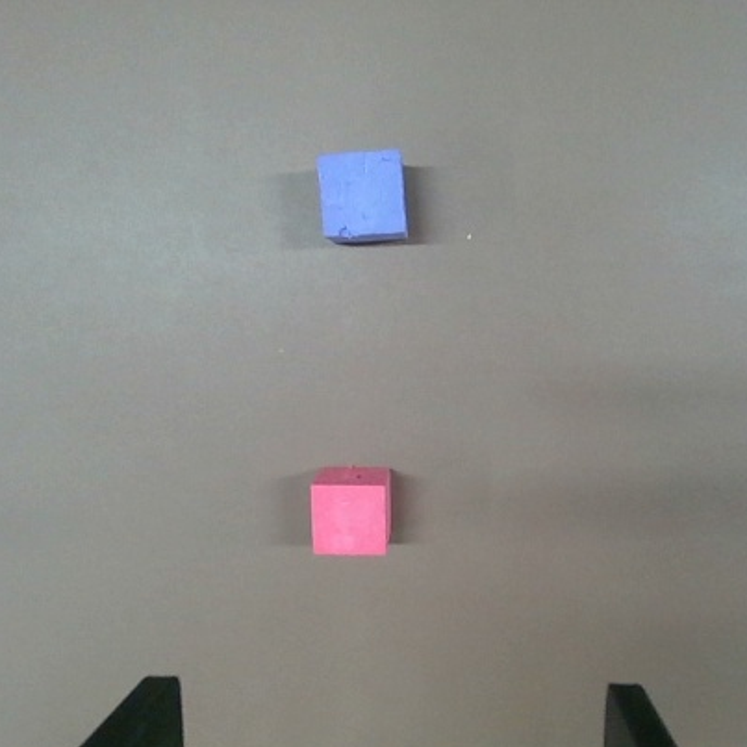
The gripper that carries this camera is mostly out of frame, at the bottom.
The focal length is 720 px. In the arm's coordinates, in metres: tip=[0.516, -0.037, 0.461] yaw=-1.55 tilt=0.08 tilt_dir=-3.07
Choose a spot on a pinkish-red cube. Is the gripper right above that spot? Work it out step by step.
Pinkish-red cube: pixel (349, 495)
Where the gripper would land: (425, 435)
Offset right in the image ≈ -0.061 m
Offset up in the image ≈ -0.040 m
Image right, in the arm's axes = (cos(yaw), sin(yaw)) = (cos(-1.55), sin(-1.55)) = (0.021, -1.000)
Image up, in the arm's axes = (-sin(yaw), cos(yaw)) = (1.000, 0.021)
Move = offset right * image right + offset up * image up = -0.061 * (0.021, -1.000) + (-0.040) * (1.000, 0.021) = (-0.041, 0.060) m
New position = tip + move = (0.516, -0.037) + (-0.041, 0.060) = (0.475, 0.023) m
Distance to move = sqrt((-0.041)^2 + 0.060^2) = 0.073 m
Lined up (within 0.02 m)? 0.073 >= 0.02, so no
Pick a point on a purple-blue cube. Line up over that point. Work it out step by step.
Purple-blue cube: pixel (362, 184)
Where the gripper would land: (425, 435)
Offset right in the image ≈ -0.042 m
Offset up in the image ≈ 0.196 m
Image right, in the arm's axes = (cos(yaw), sin(yaw)) = (cos(-1.55), sin(-1.55)) = (0.021, -1.000)
Image up, in the arm's axes = (-sin(yaw), cos(yaw)) = (1.000, 0.021)
Move = offset right * image right + offset up * image up = -0.042 * (0.021, -1.000) + 0.196 * (1.000, 0.021) = (0.195, 0.046) m
New position = tip + move = (0.516, -0.037) + (0.195, 0.046) = (0.711, 0.009) m
Distance to move = sqrt(0.195^2 + 0.046^2) = 0.200 m
Lined up before the move (within 0.02 m)? 0.200 >= 0.02, so no
